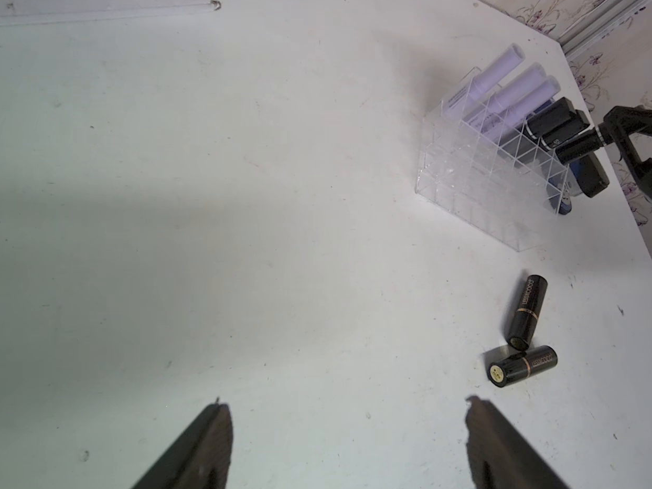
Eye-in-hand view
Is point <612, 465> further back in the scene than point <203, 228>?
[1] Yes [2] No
1
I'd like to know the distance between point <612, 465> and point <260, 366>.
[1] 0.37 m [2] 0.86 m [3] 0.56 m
1
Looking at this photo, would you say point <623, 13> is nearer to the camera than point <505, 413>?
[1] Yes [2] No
2
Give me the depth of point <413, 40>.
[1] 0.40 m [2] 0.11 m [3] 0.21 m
1
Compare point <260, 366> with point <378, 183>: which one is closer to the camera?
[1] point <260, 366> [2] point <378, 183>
1
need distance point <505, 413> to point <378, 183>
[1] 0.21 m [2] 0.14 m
1
